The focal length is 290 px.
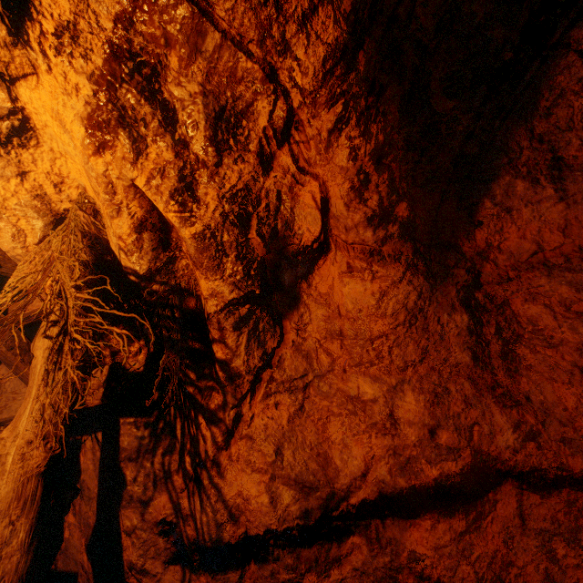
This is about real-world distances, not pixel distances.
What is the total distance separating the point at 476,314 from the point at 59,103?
222 centimetres

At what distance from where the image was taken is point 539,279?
1413mm

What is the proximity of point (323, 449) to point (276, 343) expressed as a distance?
0.61 m

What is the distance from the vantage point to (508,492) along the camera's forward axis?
125 cm

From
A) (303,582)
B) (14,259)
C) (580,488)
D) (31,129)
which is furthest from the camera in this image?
(14,259)

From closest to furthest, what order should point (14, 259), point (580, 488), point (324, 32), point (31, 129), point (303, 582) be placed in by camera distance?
point (324, 32)
point (580, 488)
point (303, 582)
point (31, 129)
point (14, 259)

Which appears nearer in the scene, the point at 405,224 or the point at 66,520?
the point at 405,224

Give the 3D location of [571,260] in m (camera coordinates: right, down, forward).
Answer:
(1.33, -0.14, 1.38)

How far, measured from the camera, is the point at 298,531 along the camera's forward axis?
145 centimetres

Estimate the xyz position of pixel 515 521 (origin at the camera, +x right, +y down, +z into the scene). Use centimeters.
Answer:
(94, 96, 122)

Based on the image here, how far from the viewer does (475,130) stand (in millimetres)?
1477

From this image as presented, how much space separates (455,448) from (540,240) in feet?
3.54

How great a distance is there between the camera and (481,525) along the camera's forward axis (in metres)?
1.22

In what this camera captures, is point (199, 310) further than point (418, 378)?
Yes

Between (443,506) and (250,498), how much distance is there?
36.1 inches

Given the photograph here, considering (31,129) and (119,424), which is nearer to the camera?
(31,129)

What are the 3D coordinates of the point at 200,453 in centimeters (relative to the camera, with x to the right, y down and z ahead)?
(-53, 95, 171)

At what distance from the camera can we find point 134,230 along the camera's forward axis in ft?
5.30

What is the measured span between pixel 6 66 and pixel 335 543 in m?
2.72

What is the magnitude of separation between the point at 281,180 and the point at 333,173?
1.25ft

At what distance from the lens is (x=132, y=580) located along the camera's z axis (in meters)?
1.80

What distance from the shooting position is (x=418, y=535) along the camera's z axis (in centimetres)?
125

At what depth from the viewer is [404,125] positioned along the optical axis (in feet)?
4.32
